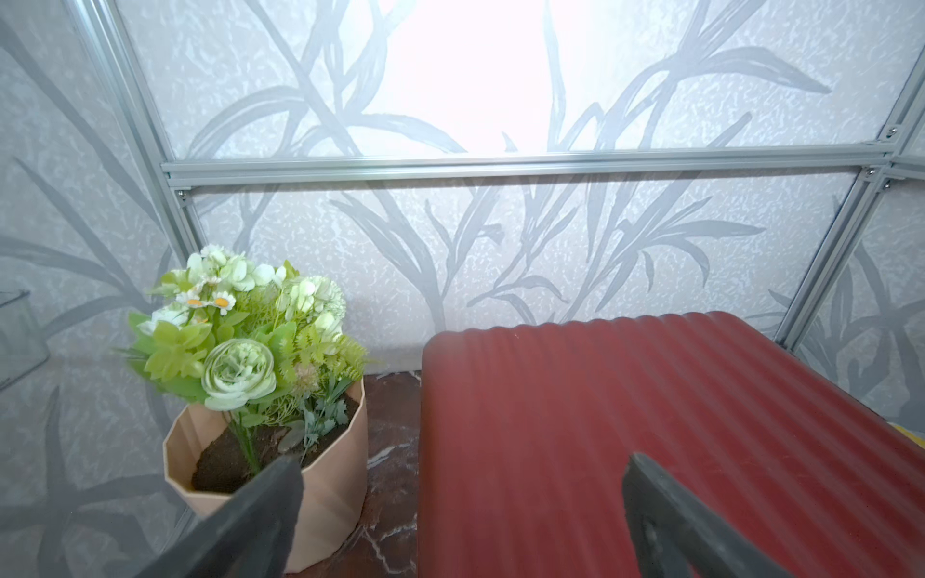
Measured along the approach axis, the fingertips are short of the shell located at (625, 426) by 12.6 centimetres.
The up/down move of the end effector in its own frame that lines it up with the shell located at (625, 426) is 12.6 centimetres down.
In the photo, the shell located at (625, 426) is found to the right of the gripper.
